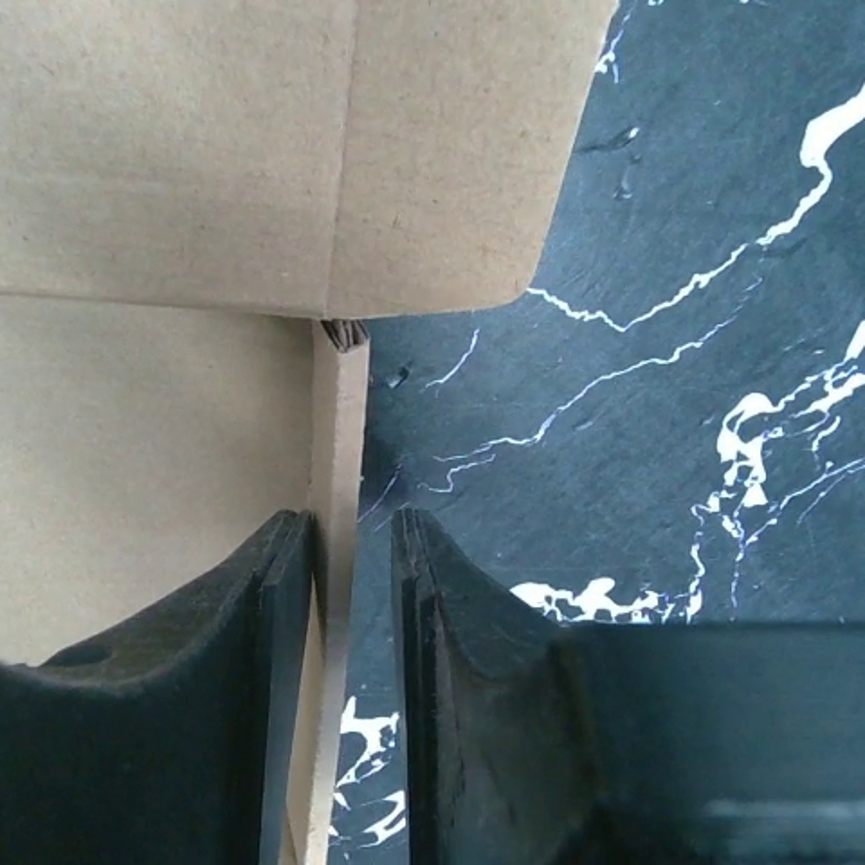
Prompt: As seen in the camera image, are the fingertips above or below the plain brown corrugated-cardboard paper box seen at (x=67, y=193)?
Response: Below

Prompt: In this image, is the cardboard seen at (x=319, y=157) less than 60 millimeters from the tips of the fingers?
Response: No

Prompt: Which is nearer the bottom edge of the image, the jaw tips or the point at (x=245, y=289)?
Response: The jaw tips

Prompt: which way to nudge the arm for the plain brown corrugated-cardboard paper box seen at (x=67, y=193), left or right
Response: Left

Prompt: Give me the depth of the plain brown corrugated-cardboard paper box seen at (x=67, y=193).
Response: 91 millimeters

